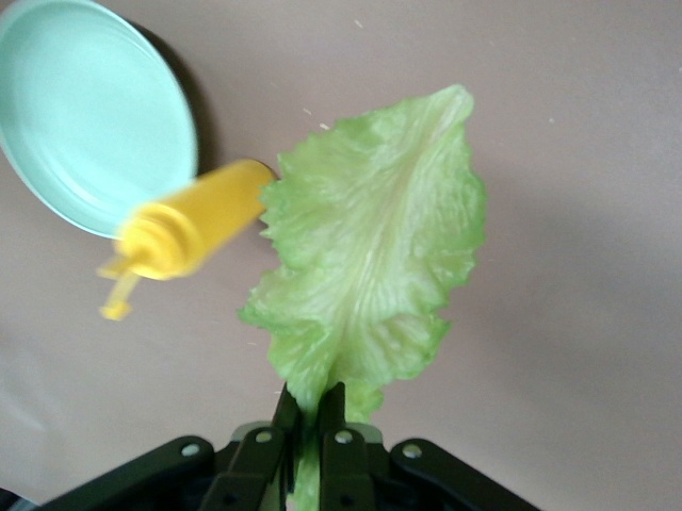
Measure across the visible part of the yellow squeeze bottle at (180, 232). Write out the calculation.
Physical size ≈ 4.6 cm
Edges: (159, 200), (200, 263)
Apparent size = √((200 - 159)² + (263 - 200)²) = 75 px
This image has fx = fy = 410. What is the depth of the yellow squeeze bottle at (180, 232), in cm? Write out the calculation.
Depth = focal length · physical size / apparent size = 410 · 4.6 / 75 = 25.1 cm
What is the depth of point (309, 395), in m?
0.15
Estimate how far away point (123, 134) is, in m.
0.37
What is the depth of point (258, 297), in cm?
15.6
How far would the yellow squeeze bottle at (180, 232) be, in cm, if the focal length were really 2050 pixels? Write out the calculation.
Depth = focal length · physical size / apparent size = 2050 · 4.6 / 75 = 125.7 cm
